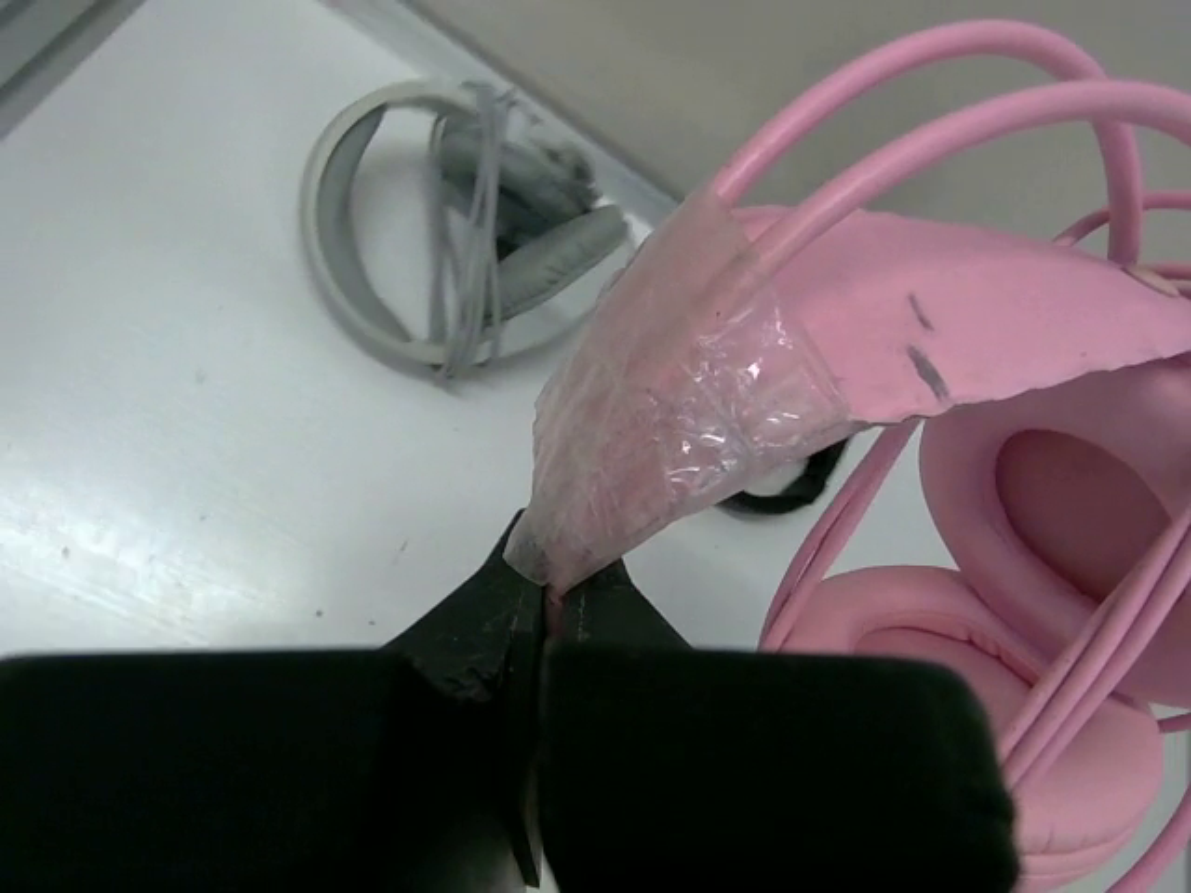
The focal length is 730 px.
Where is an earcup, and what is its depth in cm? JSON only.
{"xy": [1085, 808], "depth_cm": 17.9}
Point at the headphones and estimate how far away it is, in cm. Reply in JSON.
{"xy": [540, 224], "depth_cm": 46.2}
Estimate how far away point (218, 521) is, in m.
0.406
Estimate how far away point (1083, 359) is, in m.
0.113
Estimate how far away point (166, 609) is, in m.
0.386
